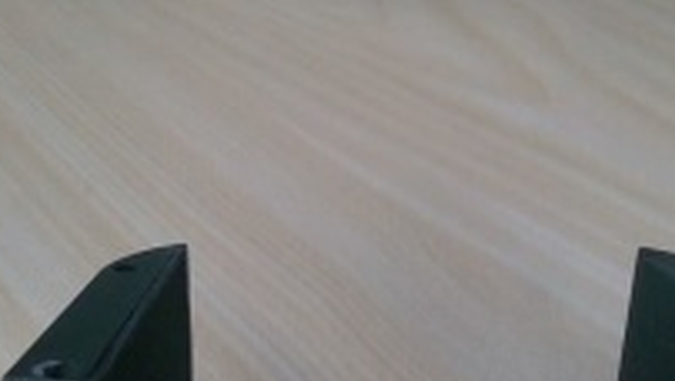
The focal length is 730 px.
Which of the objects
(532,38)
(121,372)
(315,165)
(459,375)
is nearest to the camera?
(121,372)

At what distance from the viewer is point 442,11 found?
22.1cm

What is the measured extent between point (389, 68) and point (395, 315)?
8.0cm

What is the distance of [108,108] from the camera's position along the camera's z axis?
21.1 centimetres

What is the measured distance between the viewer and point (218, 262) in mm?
171

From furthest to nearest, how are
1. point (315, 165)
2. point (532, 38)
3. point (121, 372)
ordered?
point (532, 38), point (315, 165), point (121, 372)

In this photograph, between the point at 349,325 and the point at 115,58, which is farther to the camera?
the point at 115,58

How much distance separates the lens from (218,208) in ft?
0.595

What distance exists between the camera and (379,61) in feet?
0.688

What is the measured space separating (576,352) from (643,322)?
2.09 inches

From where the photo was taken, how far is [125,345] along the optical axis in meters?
0.074

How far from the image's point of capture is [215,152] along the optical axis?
0.637ft

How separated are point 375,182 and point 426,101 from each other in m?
0.031

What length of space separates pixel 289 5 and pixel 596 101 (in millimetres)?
99

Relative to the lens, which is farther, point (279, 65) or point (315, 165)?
point (279, 65)

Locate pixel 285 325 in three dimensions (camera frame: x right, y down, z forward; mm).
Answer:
(-11, 30, 157)

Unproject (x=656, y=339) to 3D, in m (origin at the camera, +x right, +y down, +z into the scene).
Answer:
(0.041, 0.019, 0.091)

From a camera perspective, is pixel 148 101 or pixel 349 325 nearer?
pixel 349 325

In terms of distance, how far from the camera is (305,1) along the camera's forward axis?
23.2 cm

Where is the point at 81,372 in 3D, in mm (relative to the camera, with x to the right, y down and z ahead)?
(-24, 17, 67)

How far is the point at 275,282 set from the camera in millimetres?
165
